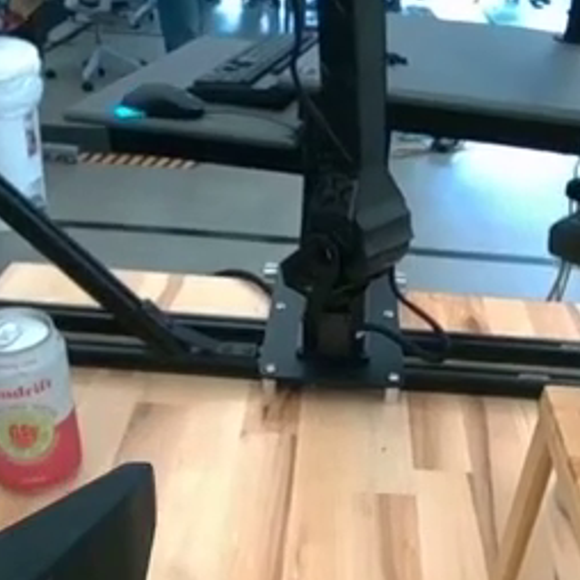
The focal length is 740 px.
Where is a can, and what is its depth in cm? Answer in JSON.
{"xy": [17, 368], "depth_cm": 47.4}
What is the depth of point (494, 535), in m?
0.530
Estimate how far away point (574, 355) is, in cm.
70.2
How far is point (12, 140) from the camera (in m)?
2.588
